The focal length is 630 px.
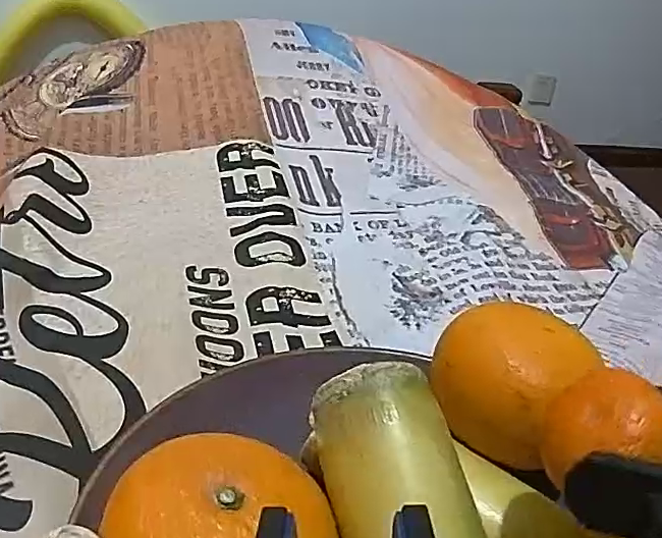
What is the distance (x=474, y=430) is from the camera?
0.193m

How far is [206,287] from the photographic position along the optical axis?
1.046 ft

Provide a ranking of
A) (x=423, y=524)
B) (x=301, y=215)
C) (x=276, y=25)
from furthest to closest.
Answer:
(x=276, y=25), (x=301, y=215), (x=423, y=524)

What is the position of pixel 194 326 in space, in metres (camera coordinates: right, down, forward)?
(-0.065, 0.026, 0.290)

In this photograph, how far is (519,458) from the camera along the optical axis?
7.46 inches

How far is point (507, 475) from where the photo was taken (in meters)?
0.189

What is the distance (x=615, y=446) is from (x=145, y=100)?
42.6 cm

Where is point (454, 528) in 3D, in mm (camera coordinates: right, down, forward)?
(31, 65, 146)

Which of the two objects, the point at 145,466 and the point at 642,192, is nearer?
the point at 145,466

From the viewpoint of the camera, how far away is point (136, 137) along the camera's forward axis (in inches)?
16.70

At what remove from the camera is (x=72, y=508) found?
0.190 m

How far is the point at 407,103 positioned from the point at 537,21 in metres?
1.278

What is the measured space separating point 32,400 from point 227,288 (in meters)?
0.120

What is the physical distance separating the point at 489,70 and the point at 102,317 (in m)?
1.553

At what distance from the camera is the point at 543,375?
0.627ft

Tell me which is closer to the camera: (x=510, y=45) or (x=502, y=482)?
(x=502, y=482)

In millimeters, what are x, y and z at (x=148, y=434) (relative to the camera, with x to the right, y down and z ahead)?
(-64, 56, 205)

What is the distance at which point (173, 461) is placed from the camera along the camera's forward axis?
0.502ft

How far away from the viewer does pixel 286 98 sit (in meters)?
0.495

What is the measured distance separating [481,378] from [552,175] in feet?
1.201

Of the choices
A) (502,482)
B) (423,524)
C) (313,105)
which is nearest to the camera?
(423,524)

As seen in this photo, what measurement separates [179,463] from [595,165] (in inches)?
20.27

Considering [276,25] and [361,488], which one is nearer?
[361,488]
